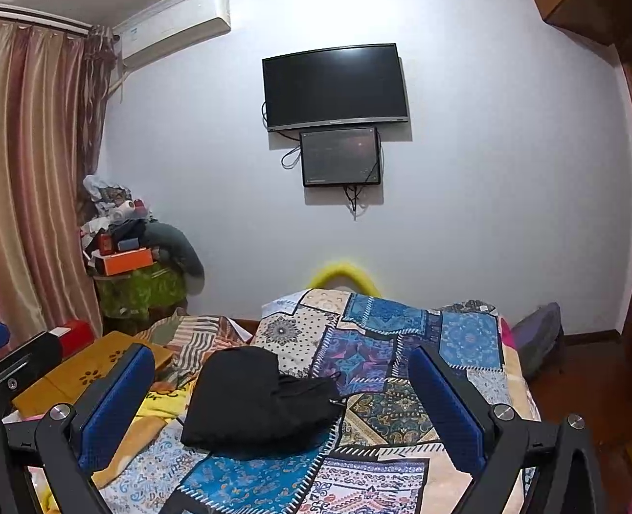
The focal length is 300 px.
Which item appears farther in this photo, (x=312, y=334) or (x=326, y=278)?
(x=326, y=278)

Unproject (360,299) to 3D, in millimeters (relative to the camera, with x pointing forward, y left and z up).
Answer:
(961, -144, -135)

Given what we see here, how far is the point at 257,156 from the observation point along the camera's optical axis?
1.597 metres

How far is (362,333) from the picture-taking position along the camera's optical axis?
0.807 meters

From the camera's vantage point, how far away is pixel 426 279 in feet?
5.154

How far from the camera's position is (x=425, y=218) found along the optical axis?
1.494 meters

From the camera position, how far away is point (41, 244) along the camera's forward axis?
1205 mm

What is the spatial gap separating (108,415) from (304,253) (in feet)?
5.261

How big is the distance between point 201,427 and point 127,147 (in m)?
2.025

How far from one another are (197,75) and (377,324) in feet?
5.731

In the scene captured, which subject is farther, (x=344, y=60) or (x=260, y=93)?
(x=260, y=93)

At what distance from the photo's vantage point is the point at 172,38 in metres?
1.397

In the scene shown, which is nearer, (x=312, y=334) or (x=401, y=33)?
(x=312, y=334)

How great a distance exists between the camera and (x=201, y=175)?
1.683 meters

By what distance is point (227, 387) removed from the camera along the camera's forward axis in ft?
1.830

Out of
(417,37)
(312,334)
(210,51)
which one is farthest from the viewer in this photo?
(210,51)

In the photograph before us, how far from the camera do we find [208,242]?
5.834ft

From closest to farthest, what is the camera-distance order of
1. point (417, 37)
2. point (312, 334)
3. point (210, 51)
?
point (312, 334) → point (417, 37) → point (210, 51)

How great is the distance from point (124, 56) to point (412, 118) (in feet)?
6.418

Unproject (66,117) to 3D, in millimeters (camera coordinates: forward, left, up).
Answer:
(1329, 1619, 964)

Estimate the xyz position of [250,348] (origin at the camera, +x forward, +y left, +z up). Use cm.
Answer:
(68.8, 15.4, -22.0)

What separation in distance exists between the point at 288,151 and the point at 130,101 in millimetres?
1297

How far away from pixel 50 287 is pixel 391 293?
199.4 cm
